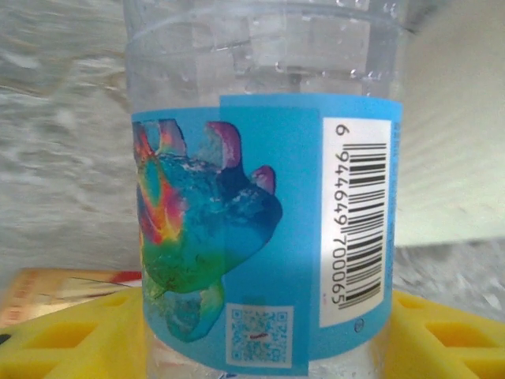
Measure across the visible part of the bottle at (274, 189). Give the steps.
Real span ≈ 5.4 cm
Opposite edges: (137, 189), (395, 189)
Span in the image = 395 - 137 = 258 px
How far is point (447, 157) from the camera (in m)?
0.25
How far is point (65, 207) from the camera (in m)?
0.27
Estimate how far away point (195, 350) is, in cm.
6.0
